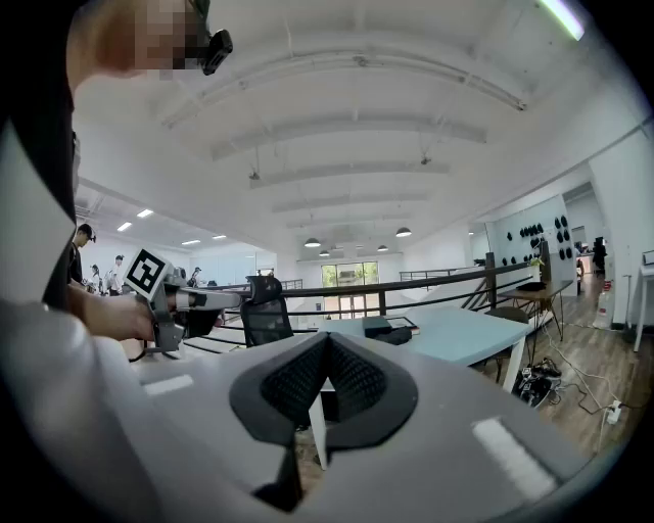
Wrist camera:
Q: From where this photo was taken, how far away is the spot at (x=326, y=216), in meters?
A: ~5.868 meters
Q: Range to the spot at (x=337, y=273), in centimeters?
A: ~713.3 centimeters
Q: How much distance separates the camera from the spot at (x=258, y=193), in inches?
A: ~164.6 inches
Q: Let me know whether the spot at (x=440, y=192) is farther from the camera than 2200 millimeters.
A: yes
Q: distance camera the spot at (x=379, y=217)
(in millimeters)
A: ~5930 millimeters
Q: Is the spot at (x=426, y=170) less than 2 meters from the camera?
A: no
